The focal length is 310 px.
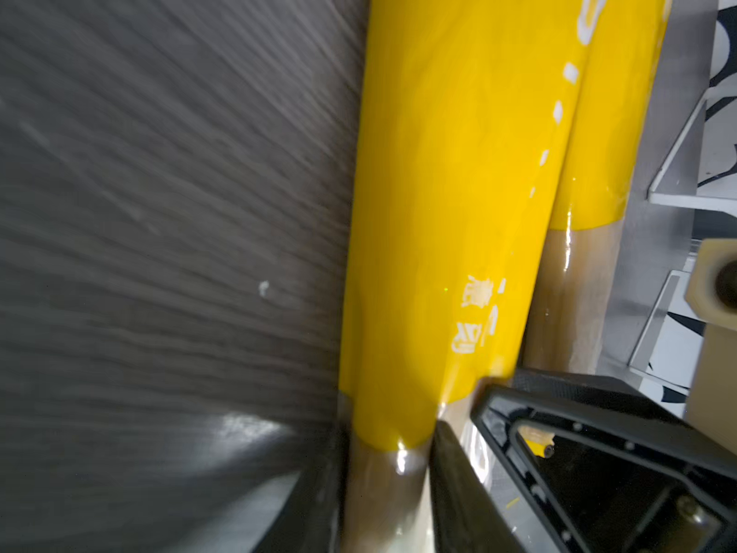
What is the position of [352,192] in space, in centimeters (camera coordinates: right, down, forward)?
(-0.4, -2.1, 8.1)

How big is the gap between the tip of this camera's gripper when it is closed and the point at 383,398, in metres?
0.02

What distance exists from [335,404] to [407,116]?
0.259 ft

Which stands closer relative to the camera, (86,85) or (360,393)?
(86,85)

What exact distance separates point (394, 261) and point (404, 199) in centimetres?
1.4

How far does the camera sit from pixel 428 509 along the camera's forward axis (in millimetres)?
93

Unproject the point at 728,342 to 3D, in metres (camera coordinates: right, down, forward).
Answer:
(0.137, 0.023, 0.110)

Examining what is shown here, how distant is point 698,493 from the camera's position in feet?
0.30

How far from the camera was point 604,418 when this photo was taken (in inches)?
4.11

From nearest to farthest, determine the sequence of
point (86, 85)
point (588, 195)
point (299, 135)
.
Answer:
point (86, 85)
point (299, 135)
point (588, 195)

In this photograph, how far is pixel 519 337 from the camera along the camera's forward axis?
4.16 inches

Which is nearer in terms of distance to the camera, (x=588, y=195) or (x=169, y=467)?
(x=169, y=467)

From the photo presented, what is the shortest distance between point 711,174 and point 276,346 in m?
0.75

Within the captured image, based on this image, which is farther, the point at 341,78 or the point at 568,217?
the point at 568,217

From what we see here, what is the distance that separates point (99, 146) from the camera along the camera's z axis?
0.05 metres

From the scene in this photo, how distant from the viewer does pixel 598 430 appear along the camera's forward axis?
106 millimetres

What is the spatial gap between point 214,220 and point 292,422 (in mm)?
56

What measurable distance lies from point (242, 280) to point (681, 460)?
14.2 centimetres

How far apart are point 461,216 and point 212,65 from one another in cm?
5.7

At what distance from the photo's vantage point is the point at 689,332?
24.35 inches

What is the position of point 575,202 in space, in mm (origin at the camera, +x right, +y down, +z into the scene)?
(88, -30, 125)

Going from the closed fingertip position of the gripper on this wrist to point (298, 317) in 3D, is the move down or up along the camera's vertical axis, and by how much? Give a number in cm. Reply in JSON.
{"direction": "up", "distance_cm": 3.8}

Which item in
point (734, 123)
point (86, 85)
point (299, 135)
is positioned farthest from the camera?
point (734, 123)

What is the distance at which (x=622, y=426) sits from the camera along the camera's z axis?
4.01 inches

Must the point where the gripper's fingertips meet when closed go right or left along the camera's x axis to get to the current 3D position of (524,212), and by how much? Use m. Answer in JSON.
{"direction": "right", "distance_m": 0.039}

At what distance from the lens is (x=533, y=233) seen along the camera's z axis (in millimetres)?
90

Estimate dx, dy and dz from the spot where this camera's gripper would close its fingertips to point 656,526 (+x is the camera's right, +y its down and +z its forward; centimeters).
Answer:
(8.7, 2.7, 0.0)
